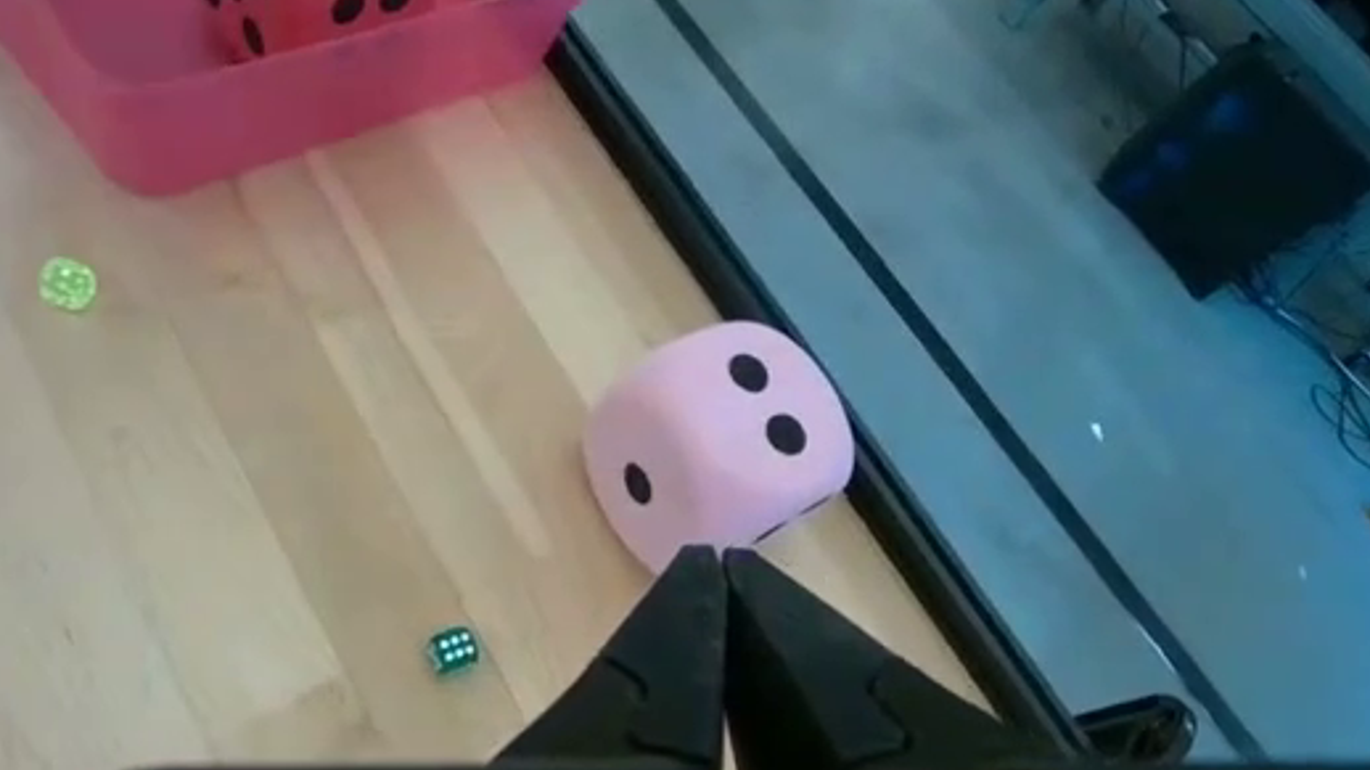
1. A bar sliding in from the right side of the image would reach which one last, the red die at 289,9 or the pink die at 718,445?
the red die
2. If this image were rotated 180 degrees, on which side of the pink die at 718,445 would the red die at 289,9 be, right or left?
right
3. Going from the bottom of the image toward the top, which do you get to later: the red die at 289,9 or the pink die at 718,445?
the red die
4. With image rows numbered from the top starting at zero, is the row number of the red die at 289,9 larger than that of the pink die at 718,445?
no
